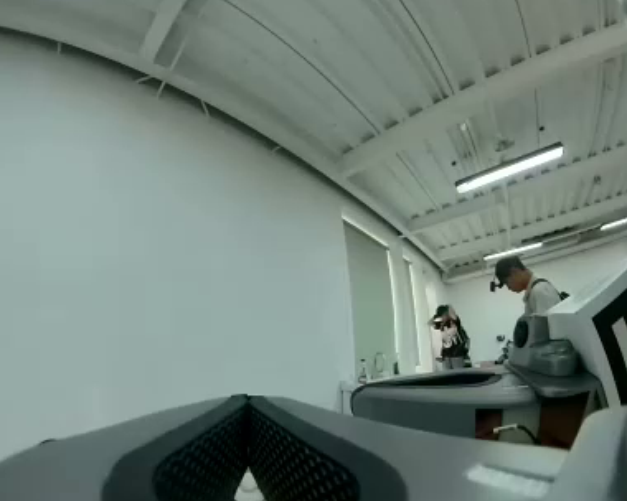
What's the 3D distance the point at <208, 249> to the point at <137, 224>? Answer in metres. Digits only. 0.409
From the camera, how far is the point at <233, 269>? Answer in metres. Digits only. 1.393
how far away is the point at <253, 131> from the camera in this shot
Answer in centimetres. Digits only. 196.5
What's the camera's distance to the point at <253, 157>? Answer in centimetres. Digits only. 185.3
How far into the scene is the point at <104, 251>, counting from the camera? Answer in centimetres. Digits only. 85.3
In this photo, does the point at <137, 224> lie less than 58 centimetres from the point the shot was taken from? no
